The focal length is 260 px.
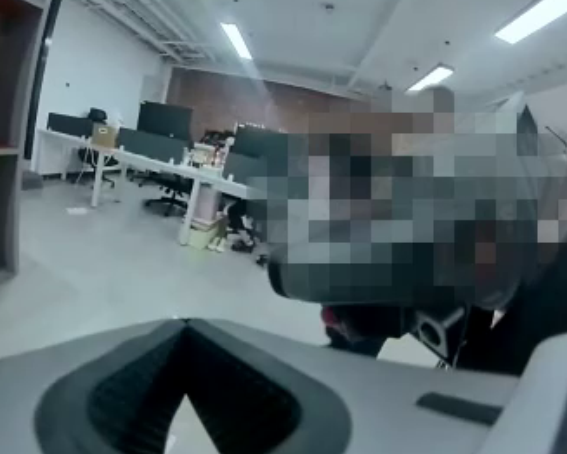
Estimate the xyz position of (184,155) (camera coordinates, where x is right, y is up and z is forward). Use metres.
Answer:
(-0.767, 0.580, 1.924)

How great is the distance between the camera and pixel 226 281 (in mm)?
2023

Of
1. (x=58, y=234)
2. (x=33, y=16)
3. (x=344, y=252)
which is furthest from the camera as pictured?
(x=58, y=234)

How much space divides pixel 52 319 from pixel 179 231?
2201mm

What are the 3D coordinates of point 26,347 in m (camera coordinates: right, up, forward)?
(-0.366, -0.211, 0.256)

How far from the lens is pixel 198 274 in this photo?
6.364 feet

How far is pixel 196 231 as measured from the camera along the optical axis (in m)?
2.311

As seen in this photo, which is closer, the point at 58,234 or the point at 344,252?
the point at 344,252

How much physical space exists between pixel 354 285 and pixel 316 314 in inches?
83.35

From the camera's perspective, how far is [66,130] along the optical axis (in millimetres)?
1613

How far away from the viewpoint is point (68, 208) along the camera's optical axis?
176.3 cm

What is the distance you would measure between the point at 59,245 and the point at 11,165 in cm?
149.5

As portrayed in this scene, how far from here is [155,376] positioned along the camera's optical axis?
0.265 feet

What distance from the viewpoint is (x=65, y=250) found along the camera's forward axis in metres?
1.335

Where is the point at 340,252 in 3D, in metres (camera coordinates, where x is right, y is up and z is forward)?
(0.025, -0.011, 0.118)

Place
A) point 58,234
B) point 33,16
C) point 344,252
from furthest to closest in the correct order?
point 58,234
point 33,16
point 344,252

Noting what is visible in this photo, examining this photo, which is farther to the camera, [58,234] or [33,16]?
[58,234]

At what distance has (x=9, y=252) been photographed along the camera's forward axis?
1.064 feet

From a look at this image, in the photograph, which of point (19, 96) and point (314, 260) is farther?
point (19, 96)

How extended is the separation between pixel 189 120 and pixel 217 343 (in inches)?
83.76

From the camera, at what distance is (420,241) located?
4.70 inches

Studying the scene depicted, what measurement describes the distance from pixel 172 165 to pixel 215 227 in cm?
81.9
